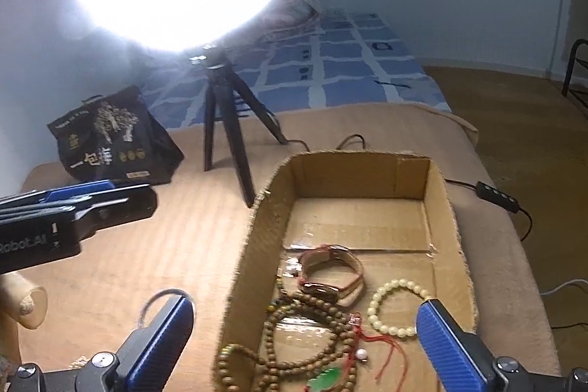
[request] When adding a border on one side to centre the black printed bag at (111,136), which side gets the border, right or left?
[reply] left
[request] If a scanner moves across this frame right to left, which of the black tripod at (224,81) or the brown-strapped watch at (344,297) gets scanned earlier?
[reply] the brown-strapped watch
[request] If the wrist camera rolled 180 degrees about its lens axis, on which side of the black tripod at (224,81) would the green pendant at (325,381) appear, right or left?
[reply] left
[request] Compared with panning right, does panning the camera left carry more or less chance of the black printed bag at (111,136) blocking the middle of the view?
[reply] more
